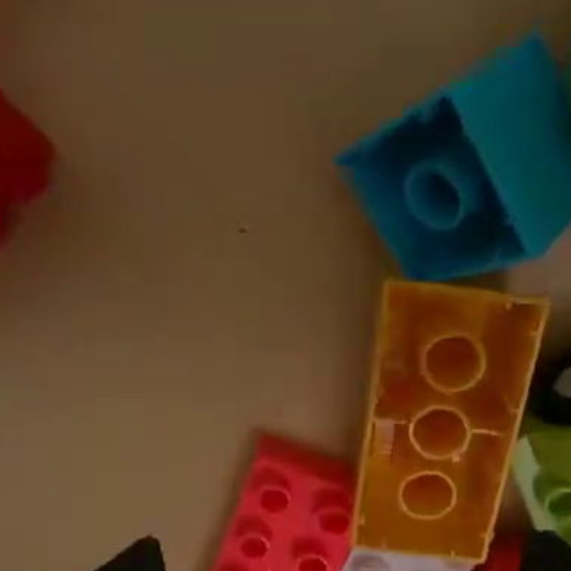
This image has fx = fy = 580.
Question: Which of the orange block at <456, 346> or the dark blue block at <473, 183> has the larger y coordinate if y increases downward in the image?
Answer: the orange block

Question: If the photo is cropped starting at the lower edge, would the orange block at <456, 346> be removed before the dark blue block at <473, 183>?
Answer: yes

